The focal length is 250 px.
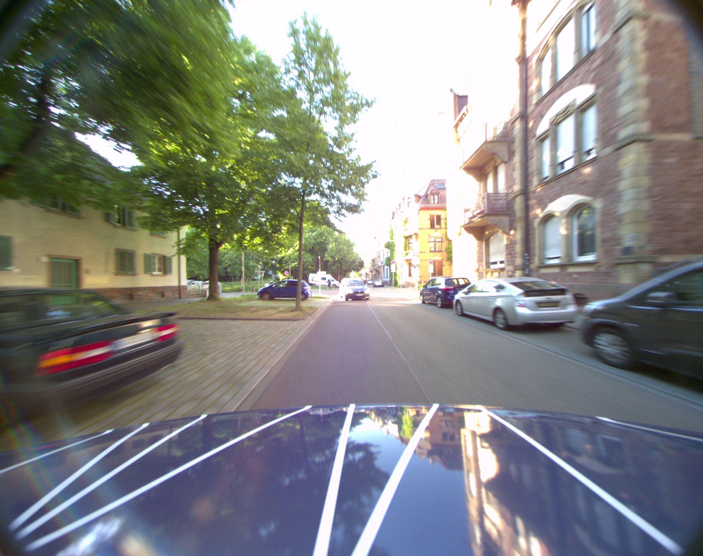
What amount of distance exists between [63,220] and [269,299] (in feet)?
34.7

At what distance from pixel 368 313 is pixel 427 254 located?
86.0 ft

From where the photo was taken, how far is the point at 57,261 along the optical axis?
37.6 ft

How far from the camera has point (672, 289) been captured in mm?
3287

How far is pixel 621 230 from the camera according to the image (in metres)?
7.30

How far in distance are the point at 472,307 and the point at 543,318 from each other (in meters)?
2.29

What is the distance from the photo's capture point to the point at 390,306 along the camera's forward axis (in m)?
14.3

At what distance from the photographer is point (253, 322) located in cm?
914

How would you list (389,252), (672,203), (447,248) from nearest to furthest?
(672,203), (447,248), (389,252)

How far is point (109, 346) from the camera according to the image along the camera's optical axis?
2.67m

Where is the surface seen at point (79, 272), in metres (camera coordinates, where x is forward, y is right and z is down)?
(12.26, -13.56, -0.42)

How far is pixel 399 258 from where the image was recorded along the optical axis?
38520 mm

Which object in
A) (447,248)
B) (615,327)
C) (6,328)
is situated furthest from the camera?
(447,248)

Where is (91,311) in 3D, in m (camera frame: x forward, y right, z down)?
(3.39, -3.58, 0.42)

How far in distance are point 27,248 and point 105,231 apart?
3512 mm

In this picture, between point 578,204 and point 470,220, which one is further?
point 470,220

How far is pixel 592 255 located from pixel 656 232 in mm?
1836

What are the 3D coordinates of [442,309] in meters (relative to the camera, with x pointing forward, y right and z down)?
(12.21, 4.44, 1.41)

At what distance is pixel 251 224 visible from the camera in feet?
33.2

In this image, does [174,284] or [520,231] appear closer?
[520,231]

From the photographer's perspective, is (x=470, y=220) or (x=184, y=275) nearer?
(x=470, y=220)

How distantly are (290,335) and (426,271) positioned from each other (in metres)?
30.7

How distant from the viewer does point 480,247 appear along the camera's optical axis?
584 inches
